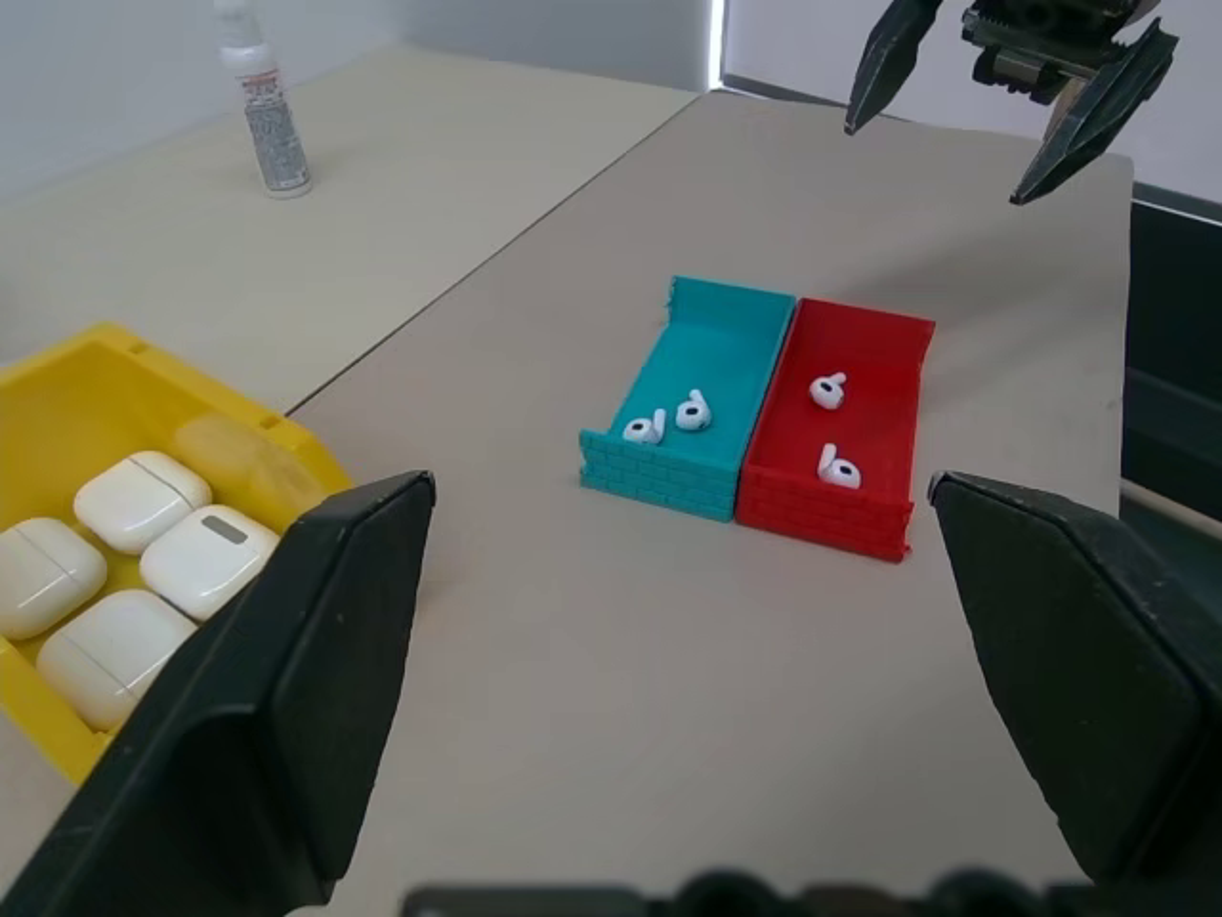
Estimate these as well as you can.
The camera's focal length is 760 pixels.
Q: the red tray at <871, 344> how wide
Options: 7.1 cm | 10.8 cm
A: 7.1 cm
